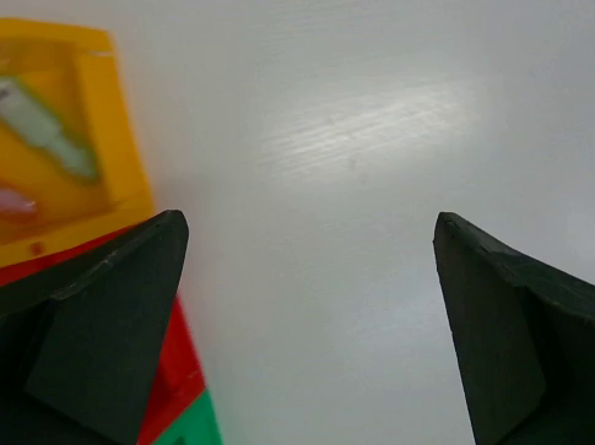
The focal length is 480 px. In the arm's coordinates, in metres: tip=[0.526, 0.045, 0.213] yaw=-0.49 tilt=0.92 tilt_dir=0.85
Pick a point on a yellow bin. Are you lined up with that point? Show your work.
Yellow bin: at (66, 63)
Going straight down, the gripper lands at: (237, 192)
Offset right in the image ~ -0.107 m
Offset up in the image ~ 0.084 m
Image right, in the arm's axes = (cos(yaw), sin(yaw)) = (cos(-0.49), sin(-0.49)) = (0.882, -0.471)
Image up, in the arm's axes = (-sin(yaw), cos(yaw)) = (0.471, 0.882)
Move = offset right * image right + offset up * image up = -0.107 * (0.882, -0.471) + 0.084 * (0.471, 0.882) = (-0.055, 0.124) m
Target = tip + move = (0.526, 0.045) + (-0.055, 0.124) = (0.471, 0.169) m
Length of the move = sqrt((-0.055)**2 + 0.124**2) = 0.136 m
Lined up (within 0.02 m)? 0.136 >= 0.02, so no
